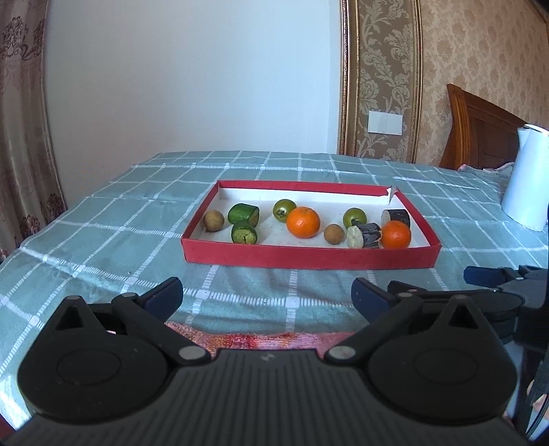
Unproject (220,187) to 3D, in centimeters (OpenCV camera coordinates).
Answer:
(-8.0, -4.9, 42.9)

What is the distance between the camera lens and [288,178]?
1.793ft

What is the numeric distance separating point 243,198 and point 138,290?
243mm

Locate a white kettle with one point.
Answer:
(527, 178)

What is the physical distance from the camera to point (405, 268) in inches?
10.67

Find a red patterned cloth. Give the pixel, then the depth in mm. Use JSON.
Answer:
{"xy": [254, 337], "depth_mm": 181}

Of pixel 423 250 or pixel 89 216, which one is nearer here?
pixel 423 250

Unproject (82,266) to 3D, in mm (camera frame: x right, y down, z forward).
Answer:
(-241, 64, 264)

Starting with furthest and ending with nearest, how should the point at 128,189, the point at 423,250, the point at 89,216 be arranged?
the point at 128,189
the point at 89,216
the point at 423,250

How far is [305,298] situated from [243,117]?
0.82 meters

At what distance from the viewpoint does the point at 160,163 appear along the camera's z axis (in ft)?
2.12

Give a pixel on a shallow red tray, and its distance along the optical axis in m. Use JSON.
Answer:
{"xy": [308, 256], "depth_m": 0.263}

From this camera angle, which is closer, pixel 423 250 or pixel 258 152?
pixel 423 250

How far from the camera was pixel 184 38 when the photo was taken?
0.73m

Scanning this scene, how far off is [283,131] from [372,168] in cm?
44.0

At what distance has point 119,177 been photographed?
578 millimetres

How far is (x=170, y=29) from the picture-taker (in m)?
0.70

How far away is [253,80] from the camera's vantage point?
0.85 meters

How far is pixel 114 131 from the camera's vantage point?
84.0 cm

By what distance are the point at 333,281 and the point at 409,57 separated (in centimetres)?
103.8
